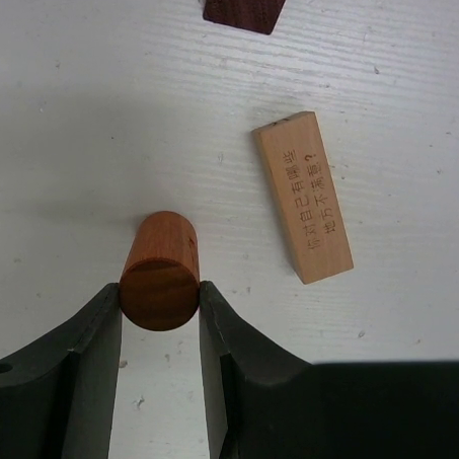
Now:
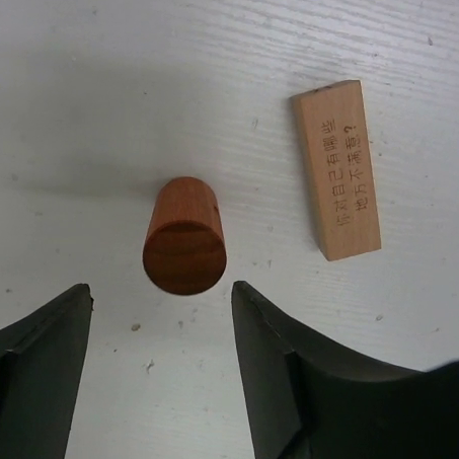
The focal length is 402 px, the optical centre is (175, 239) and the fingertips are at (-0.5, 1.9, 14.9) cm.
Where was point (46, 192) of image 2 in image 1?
[24, 235]
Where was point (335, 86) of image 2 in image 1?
[292, 118]
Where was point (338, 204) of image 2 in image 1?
[307, 229]
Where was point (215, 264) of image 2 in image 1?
[188, 299]
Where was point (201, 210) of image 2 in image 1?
[173, 245]
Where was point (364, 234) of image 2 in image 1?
[335, 255]
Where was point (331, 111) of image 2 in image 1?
[291, 142]
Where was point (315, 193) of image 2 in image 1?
[284, 219]
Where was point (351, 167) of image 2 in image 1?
[315, 193]
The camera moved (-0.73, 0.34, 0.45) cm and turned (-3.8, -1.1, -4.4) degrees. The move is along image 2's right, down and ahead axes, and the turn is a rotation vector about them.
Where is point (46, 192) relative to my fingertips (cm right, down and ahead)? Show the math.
Same point in image 1: (24, 235)
Lens distortion: small
Corrected for the turn = (24, 235) rotated by (3.8, 1.1, 4.4) degrees = (34, 197)
Shift in x = 34 − 46 = -12 px
Pixels from centre = 34 − 175 = -141 px
Depth = (focal length × move right − pixels from centre × move ahead) ÷ shift = (402 × (-0.73) − (-141) × 0.45) ÷ (-12) = (-293.46 − (-63.45)) ÷ (-12) = -230.01 ÷ (-12) = 19.2 cm
Right of the camera = (x − centre x) × depth ÷ focal length = (46 − 175) × 19.2 ÷ 402 = -6.2 cm
Down from the camera = (y − centre y) × depth ÷ focal length = (192 − 239) × 19.2 ÷ 402 = -2.2 cm
Offset = (right, down, depth) − fingertips = (-6.2, -2.2, 19.2) − (-0.5, 1.9, 14.9) = (-5.7, -4.1, 4.3) cm
Between the fingers? no
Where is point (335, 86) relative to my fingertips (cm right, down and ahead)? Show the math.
Same point in image 1: (292, 118)
Lens distortion: small
Corrected for the turn = (292, 118) rotated by (3.8, 1.1, 4.4) degrees = (313, 97)
Shift in x = 313 − 335 = -22 px
Pixels from centre = 313 − 175 = 138 px
Depth = (focal length × move right − pixels from centre × move ahead) ÷ shift = (402 × (-0.73) − 138 × 0.45) ÷ (-22) = (-293.46 − 62.1) ÷ (-22) = -355.56 ÷ (-22) = 16.2 cm
Right of the camera = (x − centre x) × depth ÷ focal length = (335 − 175) × 16.2 ÷ 402 = 6.4 cm
Down from the camera = (y − centre y) × depth ÷ focal length = (86 − 239) × 16.2 ÷ 402 = -6.2 cm
Offset = (right, down, depth) − fingertips = (6.4, -6.2, 16.2) − (-0.5, 1.9, 14.9) = (6.9, -8.1, 1.3) cm
Between the fingers? no
